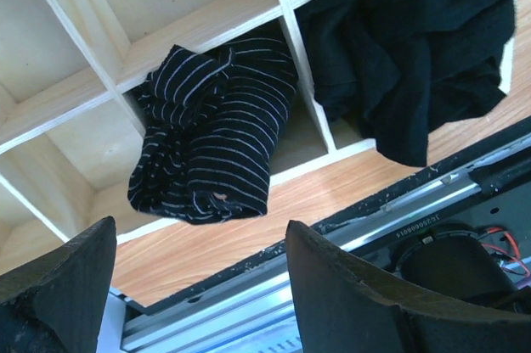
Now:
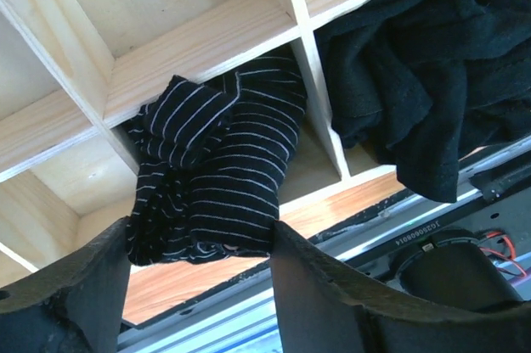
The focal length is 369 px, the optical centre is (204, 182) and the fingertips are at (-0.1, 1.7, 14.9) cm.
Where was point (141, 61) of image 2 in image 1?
[152, 43]
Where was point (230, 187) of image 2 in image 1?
[222, 144]
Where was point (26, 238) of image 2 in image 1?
[49, 201]
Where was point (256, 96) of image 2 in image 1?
[250, 72]
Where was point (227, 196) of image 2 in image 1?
[219, 152]
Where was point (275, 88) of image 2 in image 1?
[267, 66]
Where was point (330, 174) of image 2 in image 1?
[318, 148]
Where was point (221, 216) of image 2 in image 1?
[214, 169]
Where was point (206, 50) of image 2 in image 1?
[205, 29]
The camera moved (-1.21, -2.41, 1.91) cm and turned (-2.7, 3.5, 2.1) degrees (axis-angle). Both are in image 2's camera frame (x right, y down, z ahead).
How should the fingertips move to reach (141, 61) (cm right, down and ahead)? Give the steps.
Match in image 1: (152, 43)
Lens distortion: small
Corrected for the turn = (152, 43) rotated by (2.7, -3.5, -2.1) degrees = (122, 24)
Parallax in y = 24 - 61 = -37 px
Pixels from centre = 24 - 182 = -158 px
Depth = (focal length · move down - pixels from centre · move ahead) / parallax = (369 · (-2.41) - (-158) · 1.91) / (-37) = (-889.29 - (-301.78)) / (-37) = -587.51 / (-37) = 15.9 cm
Right of the camera = (x - centre x) · depth / focal length = (141 - 204) · 15.9 / 369 = -2.7 cm
Down from the camera = (y - centre y) · depth / focal length = (61 - 182) · 15.9 / 369 = -5.2 cm
Offset = (right, down, depth) - fingertips = (-2.7, -5.2, 15.9) - (-0.1, 1.7, 14.9) = (-2.6, -6.9, 1.0) cm
Between the fingers? no
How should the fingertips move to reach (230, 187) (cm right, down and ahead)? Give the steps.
Match in image 1: (222, 144)
Lens distortion: small
Corrected for the turn = (222, 144) rotated by (2.7, -3.5, -2.1) degrees = (198, 126)
Parallax in y = 126 - 187 = -61 px
Pixels from centre = 126 - 182 = -56 px
Depth = (focal length · move down - pixels from centre · move ahead) / parallax = (369 · (-2.41) - (-56) · 1.91) / (-61) = (-889.29 - (-106.96)) / (-61) = -782.33 / (-61) = 12.8 cm
Right of the camera = (x - centre x) · depth / focal length = (230 - 204) · 12.8 / 369 = 0.9 cm
Down from the camera = (y - centre y) · depth / focal length = (187 - 182) · 12.8 / 369 = 0.2 cm
Offset = (right, down, depth) - fingertips = (0.9, 0.2, 12.8) - (-0.1, 1.7, 14.9) = (1.0, -1.5, -2.1) cm
Between the fingers? no
